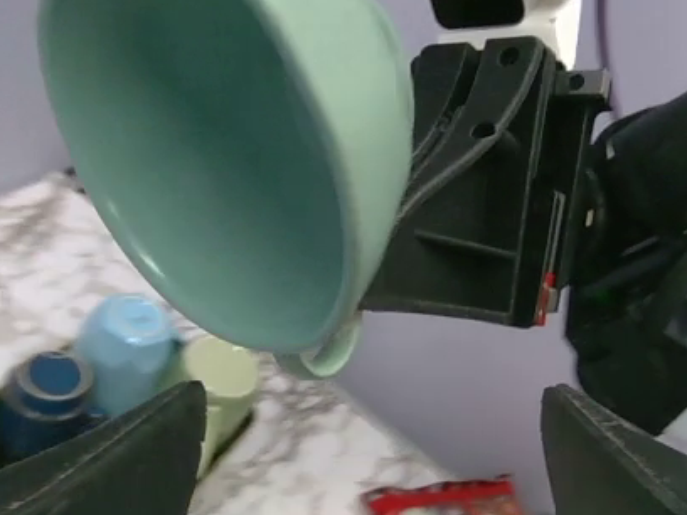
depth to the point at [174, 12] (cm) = 15.8
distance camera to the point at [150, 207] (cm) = 17.7
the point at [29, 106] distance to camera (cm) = 72.2
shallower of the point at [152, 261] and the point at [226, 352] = point at [152, 261]
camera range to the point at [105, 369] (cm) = 56.5
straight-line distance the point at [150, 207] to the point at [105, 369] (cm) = 43.0
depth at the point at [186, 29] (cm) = 16.3
